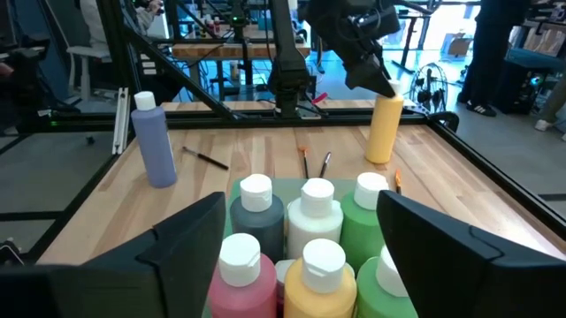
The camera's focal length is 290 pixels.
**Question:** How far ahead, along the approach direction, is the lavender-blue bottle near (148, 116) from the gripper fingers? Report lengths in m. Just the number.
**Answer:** 0.334

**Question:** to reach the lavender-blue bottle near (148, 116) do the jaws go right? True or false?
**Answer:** false

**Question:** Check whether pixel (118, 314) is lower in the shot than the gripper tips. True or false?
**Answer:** true

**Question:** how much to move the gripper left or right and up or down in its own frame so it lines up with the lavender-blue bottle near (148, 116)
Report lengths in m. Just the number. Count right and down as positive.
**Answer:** -0.215, 0.040

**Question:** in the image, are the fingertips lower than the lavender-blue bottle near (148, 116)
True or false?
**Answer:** true

